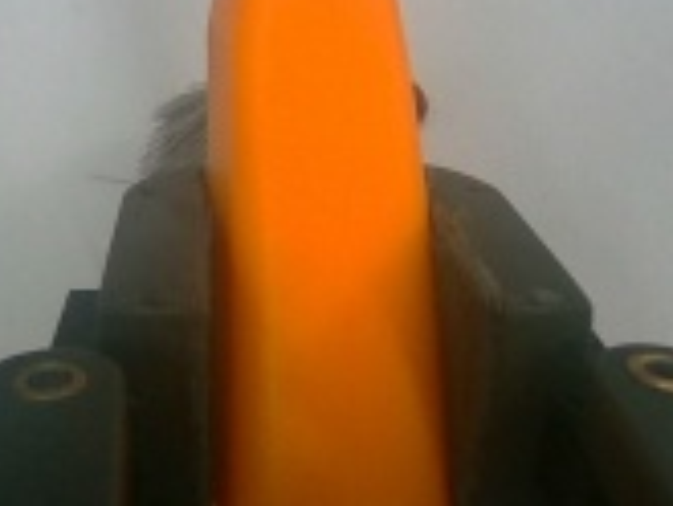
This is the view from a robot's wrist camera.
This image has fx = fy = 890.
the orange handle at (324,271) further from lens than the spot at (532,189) no
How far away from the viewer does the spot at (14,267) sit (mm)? I'd estimate 162 mm.
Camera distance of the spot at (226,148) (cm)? The camera is 9.5 cm from the spot at (226,148).
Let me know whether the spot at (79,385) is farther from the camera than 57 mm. yes
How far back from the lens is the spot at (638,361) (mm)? It's roughly 79 mm from the lens.
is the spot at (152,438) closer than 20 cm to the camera yes
